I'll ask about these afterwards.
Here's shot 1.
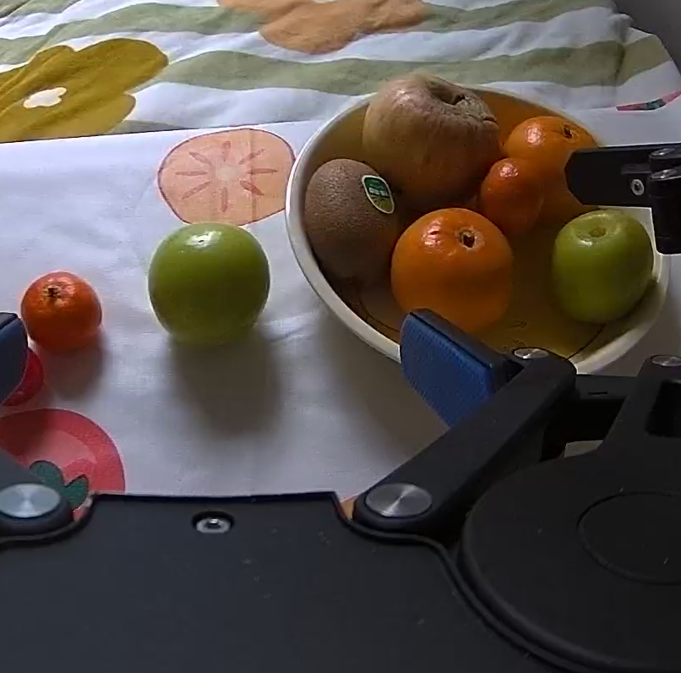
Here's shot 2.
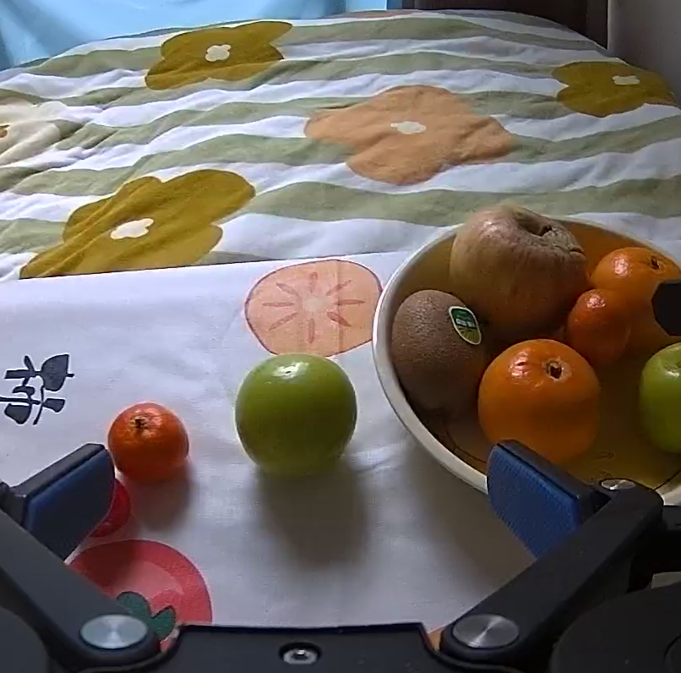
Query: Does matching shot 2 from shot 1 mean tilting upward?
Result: Yes
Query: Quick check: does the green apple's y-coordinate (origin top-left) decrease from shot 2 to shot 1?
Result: Yes
